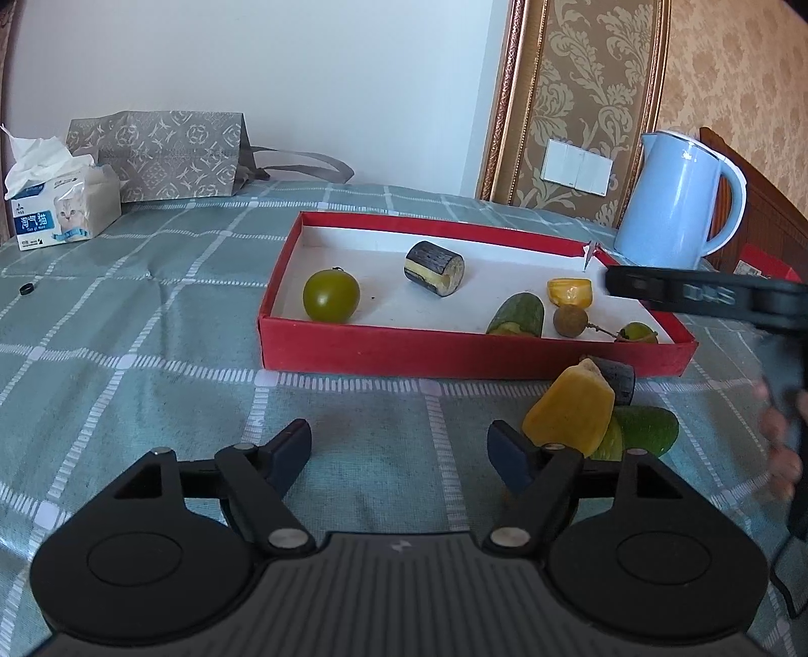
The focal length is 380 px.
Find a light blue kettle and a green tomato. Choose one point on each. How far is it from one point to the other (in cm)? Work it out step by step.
Light blue kettle: pixel (669, 213), depth: about 45.2 cm
Green tomato: pixel (332, 290), depth: about 22.1 cm
Gap in the image plane: about 48.4 cm
Depth gap = 45.2 - 22.1 = 23.1 cm
Distance = sqrt(gap in the image plane^2 + depth gap^2) = sqrt(48.4^2 + 23.1^2) = 53.6 cm
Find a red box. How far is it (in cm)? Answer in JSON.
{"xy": [293, 345], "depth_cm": 18.6}
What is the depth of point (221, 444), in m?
0.151
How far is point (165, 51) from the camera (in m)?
0.506
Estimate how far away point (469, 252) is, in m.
0.365
